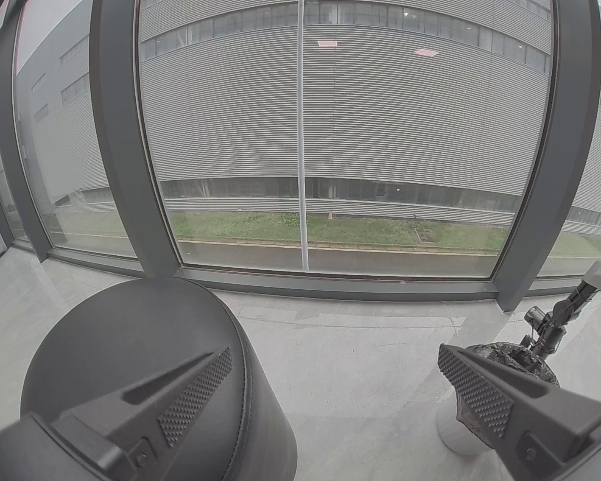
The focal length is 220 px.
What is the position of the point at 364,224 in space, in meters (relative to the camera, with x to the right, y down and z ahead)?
(0.207, -0.053, 0.696)

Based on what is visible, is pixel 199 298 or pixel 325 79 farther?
pixel 325 79

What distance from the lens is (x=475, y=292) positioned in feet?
2.249

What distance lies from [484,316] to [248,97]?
1.091 m

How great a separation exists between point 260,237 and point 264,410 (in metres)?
0.641

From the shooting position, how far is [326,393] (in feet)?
1.670

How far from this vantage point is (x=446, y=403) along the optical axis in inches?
16.71

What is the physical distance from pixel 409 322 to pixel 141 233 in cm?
98.6

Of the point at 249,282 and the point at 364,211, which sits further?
the point at 249,282

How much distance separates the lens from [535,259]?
48.2 cm

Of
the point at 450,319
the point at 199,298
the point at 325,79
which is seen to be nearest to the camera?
the point at 199,298

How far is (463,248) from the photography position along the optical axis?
67.5 cm

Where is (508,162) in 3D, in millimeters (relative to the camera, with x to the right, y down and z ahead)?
(647, -254, 484)

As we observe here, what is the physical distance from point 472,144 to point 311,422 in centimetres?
88.2

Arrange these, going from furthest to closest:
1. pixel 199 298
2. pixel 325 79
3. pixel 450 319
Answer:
pixel 450 319 → pixel 325 79 → pixel 199 298

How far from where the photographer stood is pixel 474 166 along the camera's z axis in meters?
0.524

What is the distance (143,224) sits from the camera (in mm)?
703

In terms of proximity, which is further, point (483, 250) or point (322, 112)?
point (483, 250)

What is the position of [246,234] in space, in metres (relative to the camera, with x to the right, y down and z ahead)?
(-0.194, -0.020, 0.791)

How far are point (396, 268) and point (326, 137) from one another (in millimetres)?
525

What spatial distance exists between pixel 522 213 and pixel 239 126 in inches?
38.78

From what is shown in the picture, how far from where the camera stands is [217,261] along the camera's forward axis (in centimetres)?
88.4

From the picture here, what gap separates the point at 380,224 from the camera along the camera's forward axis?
684 mm
